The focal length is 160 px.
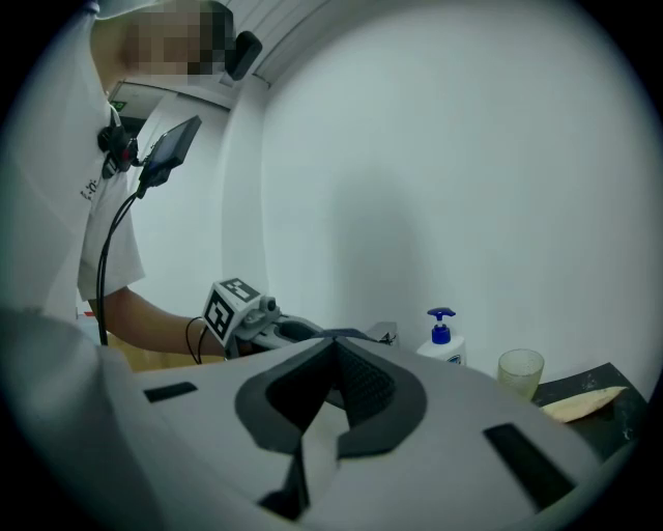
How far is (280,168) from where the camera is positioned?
663 millimetres

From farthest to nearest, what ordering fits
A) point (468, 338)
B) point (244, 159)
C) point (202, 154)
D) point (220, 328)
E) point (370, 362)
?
point (202, 154) > point (244, 159) > point (468, 338) > point (220, 328) > point (370, 362)

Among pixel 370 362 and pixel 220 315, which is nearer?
pixel 370 362

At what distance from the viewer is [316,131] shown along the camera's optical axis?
514mm

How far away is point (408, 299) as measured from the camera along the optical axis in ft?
1.082

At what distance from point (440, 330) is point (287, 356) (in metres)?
0.254

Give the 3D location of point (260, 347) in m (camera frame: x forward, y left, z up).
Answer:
(0.172, 0.091, -0.107)

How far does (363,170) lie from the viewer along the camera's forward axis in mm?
395

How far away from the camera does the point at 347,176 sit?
16.89 inches

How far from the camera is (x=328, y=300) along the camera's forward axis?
47.5 cm

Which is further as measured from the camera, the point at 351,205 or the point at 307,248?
the point at 307,248

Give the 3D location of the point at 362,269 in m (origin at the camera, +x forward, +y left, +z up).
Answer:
(0.404, -0.076, -0.016)

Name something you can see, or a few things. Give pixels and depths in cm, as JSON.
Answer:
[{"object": "faucet", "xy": [385, 334], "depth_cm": 26.1}]

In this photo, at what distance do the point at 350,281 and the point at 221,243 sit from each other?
22.67 inches

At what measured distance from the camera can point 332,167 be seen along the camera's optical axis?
46.6cm

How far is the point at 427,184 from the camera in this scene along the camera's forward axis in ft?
0.971

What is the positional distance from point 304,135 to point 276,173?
0.228 metres

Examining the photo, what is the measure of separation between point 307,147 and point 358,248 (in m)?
0.481
